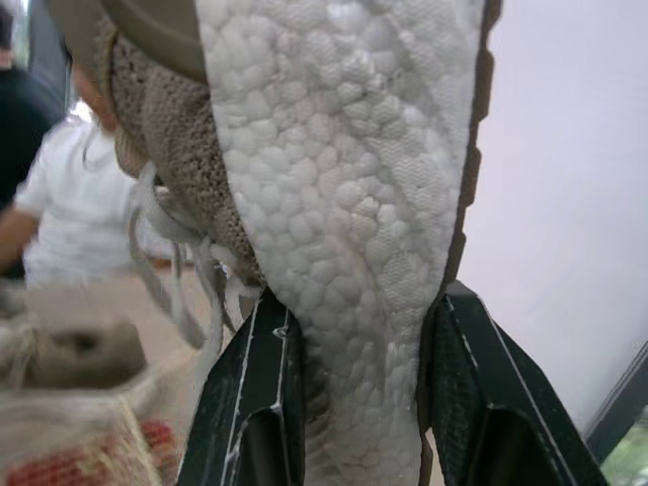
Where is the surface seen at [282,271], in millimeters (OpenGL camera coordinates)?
(-7, -4, -67)

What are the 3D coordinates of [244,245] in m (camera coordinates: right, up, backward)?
(-0.015, 0.000, -0.076)

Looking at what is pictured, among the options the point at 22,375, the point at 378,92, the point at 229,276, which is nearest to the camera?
the point at 378,92

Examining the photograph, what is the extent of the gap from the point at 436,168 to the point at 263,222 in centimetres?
2.9

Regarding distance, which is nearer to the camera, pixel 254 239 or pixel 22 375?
pixel 254 239

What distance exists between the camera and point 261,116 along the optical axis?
5.9cm

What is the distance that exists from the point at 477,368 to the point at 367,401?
0.025 meters

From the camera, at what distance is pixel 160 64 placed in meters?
0.065

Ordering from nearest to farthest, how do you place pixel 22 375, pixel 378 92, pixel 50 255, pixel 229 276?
pixel 378 92 → pixel 229 276 → pixel 22 375 → pixel 50 255

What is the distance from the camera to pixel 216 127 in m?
0.066

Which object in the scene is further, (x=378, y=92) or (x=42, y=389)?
(x=42, y=389)

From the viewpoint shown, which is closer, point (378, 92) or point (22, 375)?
point (378, 92)

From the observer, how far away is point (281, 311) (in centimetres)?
6.9

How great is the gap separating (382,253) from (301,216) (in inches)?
0.58

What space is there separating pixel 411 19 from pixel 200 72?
0.108ft

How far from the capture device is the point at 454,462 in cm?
6.9

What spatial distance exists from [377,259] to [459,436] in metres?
0.034

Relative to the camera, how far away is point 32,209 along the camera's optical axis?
2.864 feet

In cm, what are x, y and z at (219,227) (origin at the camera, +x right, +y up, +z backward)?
(-2.0, 0.4, -7.8)

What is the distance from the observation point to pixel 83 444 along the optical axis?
40.7cm

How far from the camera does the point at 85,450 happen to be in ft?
1.173

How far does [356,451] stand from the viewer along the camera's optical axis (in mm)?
85
